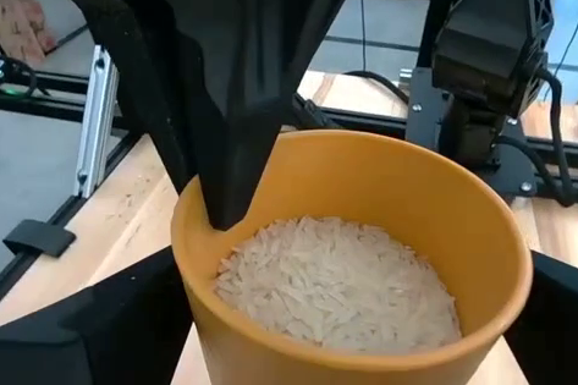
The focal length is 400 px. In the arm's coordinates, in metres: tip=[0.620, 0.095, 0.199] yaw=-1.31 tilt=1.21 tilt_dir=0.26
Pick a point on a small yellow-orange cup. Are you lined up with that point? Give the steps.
Small yellow-orange cup: pixel (346, 279)
Where the gripper would land, going straight down: (346, 263)
Gap right in the picture ~ 0.000 m
Gap up in the picture ~ -0.005 m
Picture right, in the arm's axes = (cos(yaw), sin(yaw)) = (cos(-1.31), sin(-1.31)) = (0.258, -0.966)
Picture up, in the arm's axes = (-sin(yaw), cos(yaw)) = (0.966, 0.258)
Move = gap right * picture right + gap up * picture up = 0.000 * (0.258, -0.966) + (-0.005) * (0.966, 0.258) = (-0.005, -0.001) m
Target = tip + move = (0.620, 0.095) + (-0.005, -0.001) = (0.615, 0.094) m
Length of the move = sqrt((-0.005)**2 + (-0.001)**2) = 0.005 m
Lined up (within 0.02 m)? 0.005 < 0.02, so yes
